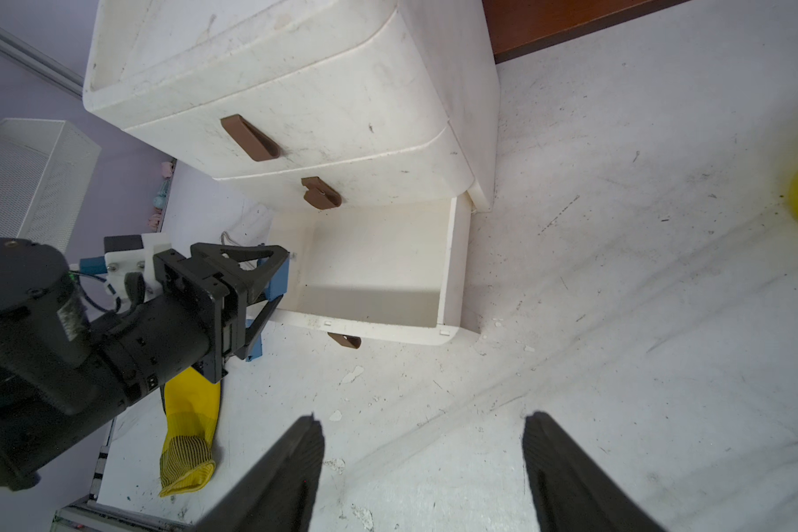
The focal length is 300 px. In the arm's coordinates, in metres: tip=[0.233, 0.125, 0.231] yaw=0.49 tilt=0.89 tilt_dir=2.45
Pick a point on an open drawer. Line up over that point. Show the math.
Open drawer: pixel (452, 257)
Going straight down, the gripper lands at: (516, 394)
Error right in the picture ≈ -0.036 m
Error up in the picture ≈ 0.110 m
Picture right, in the arm's axes = (cos(yaw), sin(yaw)) = (cos(0.49), sin(0.49)) = (0.882, 0.471)
Picture up, in the arm's axes = (-sin(yaw), cos(yaw)) = (-0.471, 0.882)
Move = error right × picture right + error up × picture up = -0.036 × (0.882, 0.471) + 0.110 × (-0.471, 0.882) = (-0.084, 0.080) m
Goal = tip + move = (0.233, 0.125) + (-0.084, 0.080) = (0.149, 0.205) m
Length of the move = √((-0.084)² + 0.080²) = 0.116 m
Lined up before the move (within 0.02 m)? 0.116 ≥ 0.02, so no
